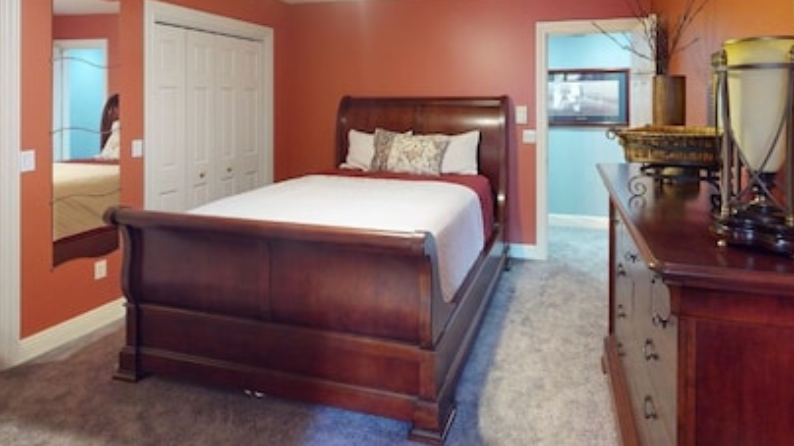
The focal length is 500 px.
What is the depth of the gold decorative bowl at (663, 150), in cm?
173.3
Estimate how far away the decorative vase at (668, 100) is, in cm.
234.0
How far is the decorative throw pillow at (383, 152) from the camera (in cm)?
431.2
